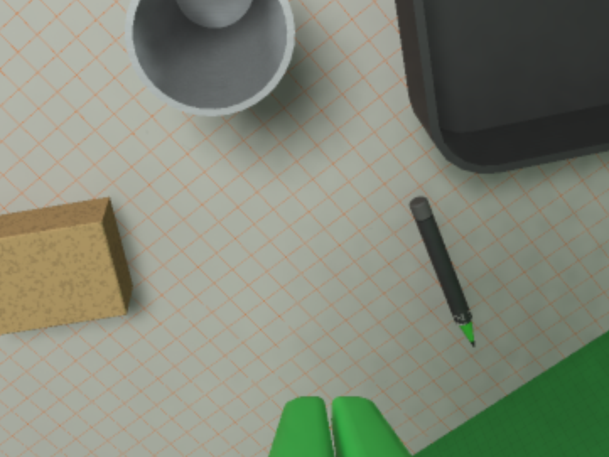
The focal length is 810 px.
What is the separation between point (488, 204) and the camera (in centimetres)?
47.3

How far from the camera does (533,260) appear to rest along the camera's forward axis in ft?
1.615

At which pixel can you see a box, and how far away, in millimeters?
(43, 267), 430 millimeters

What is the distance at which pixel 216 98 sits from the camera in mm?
331

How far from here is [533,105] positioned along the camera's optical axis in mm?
444

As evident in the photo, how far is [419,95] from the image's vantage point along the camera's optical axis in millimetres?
404

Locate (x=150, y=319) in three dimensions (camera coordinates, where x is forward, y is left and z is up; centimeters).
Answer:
(48.9, 9.3, -5.5)

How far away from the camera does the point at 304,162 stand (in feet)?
1.479

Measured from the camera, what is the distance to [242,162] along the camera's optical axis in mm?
448

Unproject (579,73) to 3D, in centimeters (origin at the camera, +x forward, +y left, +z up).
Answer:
(43.8, -14.6, 8.3)

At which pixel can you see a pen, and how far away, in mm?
(442, 265), 476 mm

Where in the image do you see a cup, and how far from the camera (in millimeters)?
(210, 31), 403 millimeters

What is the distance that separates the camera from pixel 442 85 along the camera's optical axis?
17.09 inches
